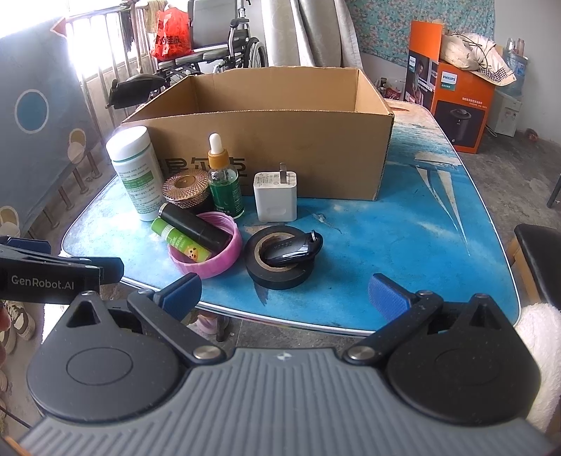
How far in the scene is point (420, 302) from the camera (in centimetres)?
7.9

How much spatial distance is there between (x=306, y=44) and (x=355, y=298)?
4.359 feet

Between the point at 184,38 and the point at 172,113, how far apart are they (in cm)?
125.1

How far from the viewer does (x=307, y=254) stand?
0.225 m

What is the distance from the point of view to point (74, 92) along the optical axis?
0.996 meters

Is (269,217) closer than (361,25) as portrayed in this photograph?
Yes

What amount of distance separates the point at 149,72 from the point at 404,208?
7.014ft

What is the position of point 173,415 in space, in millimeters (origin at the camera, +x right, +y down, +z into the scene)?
(-20, 37, 34)

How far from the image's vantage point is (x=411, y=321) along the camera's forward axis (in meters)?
0.068

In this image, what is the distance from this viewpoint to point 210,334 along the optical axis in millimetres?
662

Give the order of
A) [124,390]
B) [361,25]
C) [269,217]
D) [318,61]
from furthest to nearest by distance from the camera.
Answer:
[361,25]
[318,61]
[269,217]
[124,390]

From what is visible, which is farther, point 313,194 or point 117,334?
point 313,194

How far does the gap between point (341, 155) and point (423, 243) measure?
138mm

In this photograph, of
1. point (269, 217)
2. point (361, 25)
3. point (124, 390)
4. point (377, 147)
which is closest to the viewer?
point (124, 390)

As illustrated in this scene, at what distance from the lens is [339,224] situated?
29.7 centimetres

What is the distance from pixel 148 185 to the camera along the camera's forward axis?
280 mm

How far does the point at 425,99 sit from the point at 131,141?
5.065 ft

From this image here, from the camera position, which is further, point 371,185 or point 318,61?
point 318,61

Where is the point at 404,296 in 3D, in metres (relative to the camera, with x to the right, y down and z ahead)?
(0.048, 0.033, 0.094)

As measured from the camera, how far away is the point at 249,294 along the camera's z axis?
23.5cm

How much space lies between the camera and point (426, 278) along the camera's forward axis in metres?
0.236

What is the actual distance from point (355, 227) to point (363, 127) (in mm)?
112

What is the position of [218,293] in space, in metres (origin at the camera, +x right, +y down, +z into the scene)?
(-0.063, 0.075, 0.237)
